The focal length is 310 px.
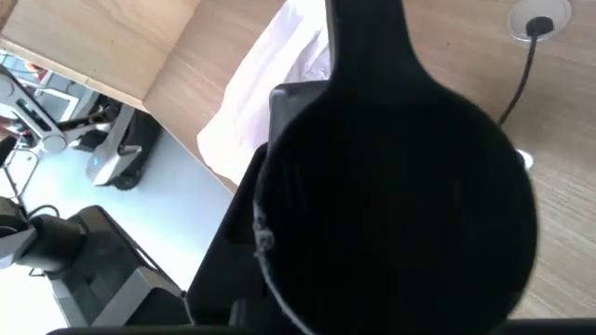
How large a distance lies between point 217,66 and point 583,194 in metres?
0.581

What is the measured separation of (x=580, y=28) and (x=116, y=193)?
2.061 metres

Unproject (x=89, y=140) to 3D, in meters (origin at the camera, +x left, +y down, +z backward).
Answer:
(1.208, -0.148, -1.764)

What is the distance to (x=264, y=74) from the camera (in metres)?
0.491

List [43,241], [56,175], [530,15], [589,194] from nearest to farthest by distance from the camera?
[589,194], [530,15], [43,241], [56,175]

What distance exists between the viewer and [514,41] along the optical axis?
13.89 inches

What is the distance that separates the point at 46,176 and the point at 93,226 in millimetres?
2305

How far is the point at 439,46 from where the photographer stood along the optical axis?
15.42 inches

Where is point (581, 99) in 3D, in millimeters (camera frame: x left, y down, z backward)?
(-293, -69, -311)

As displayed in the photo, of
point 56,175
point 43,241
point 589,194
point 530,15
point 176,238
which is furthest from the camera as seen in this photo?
point 56,175

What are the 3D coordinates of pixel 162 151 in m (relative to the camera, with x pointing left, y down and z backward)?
(0.765, -0.086, -1.728)

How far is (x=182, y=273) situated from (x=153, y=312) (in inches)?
42.51

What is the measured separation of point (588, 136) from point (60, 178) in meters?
2.731

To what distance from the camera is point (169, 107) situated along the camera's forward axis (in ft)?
2.102

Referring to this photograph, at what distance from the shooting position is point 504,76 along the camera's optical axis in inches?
13.73

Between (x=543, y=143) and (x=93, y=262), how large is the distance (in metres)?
0.658

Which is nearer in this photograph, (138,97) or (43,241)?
(43,241)

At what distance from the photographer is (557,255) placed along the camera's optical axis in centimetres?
28.9

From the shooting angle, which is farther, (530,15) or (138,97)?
(138,97)

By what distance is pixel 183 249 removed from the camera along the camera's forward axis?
1476 millimetres

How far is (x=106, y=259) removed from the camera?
50.6 centimetres

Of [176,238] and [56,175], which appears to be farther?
[56,175]

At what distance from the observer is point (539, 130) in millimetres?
320
